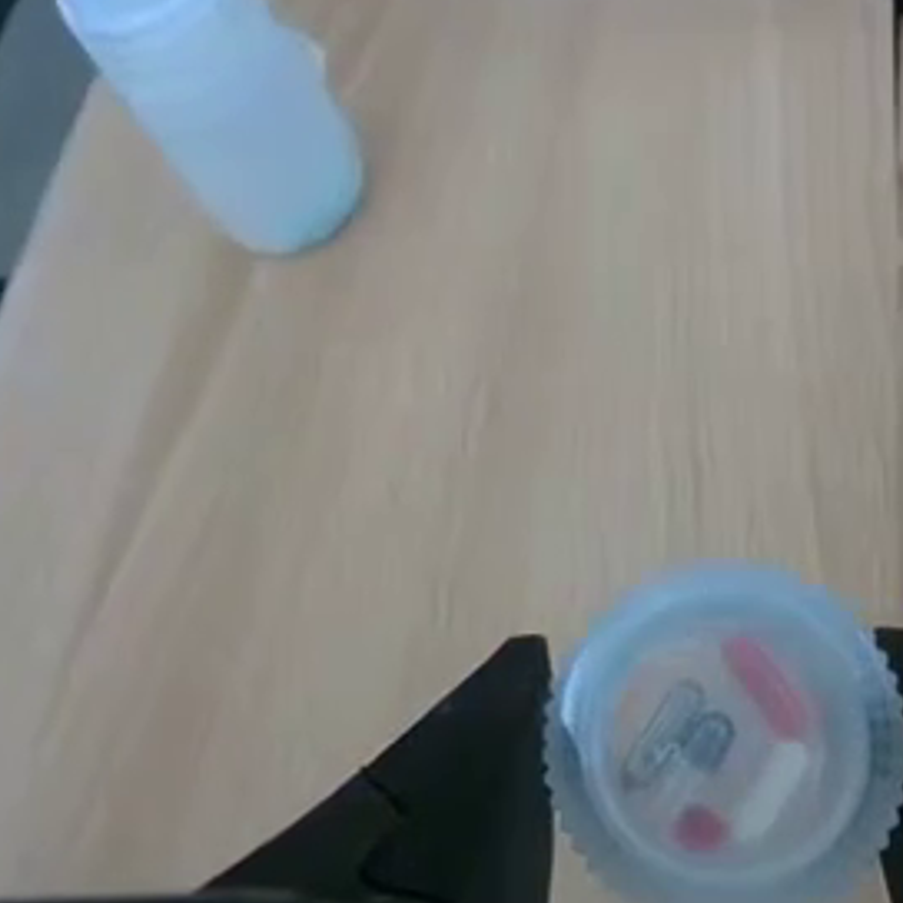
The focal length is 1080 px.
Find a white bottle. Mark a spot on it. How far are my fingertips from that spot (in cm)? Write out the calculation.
Where the fingertips would meet: at (698, 691), depth ≈ 11.0 cm
White bottle: at (214, 74), depth ≈ 19.1 cm
Ahead = object depth − fingertip depth = 19.1 − 11.0 = 8.1 cm
Right of the fingertips ≈ -7.9 cm
Down from the fingertips ≈ -9.6 cm
Straight-line distance = √(ahead² + right² + down²) = √(8.1² + (-7.9)² + (-9.6)²) = 14.8 cm
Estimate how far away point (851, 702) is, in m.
0.088
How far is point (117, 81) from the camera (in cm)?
19.0
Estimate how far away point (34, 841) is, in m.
0.181
